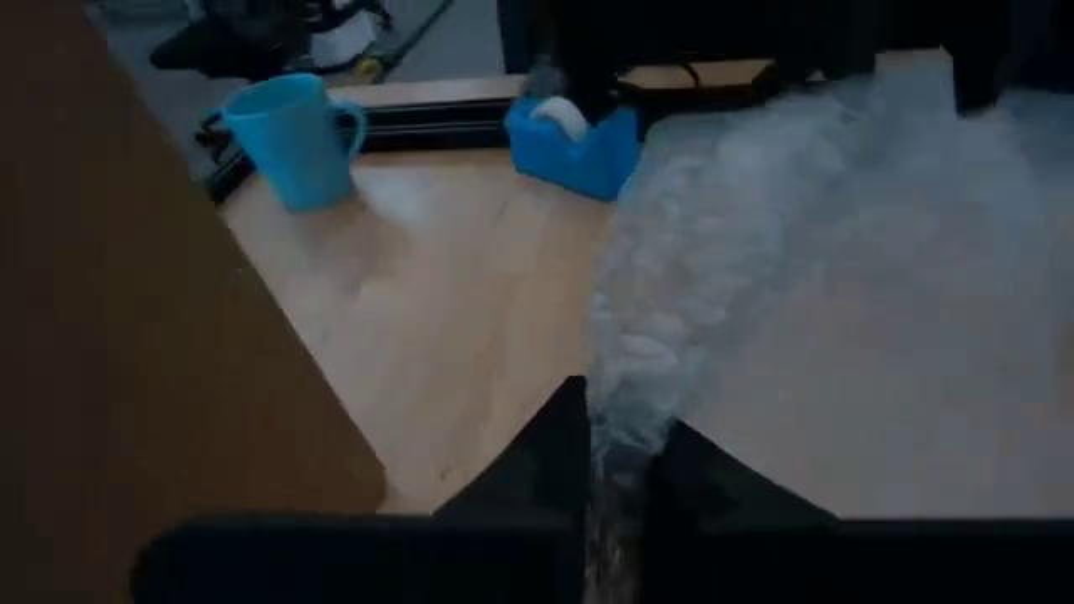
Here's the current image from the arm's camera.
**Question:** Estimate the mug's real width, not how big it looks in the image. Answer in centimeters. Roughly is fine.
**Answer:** roughly 10 cm

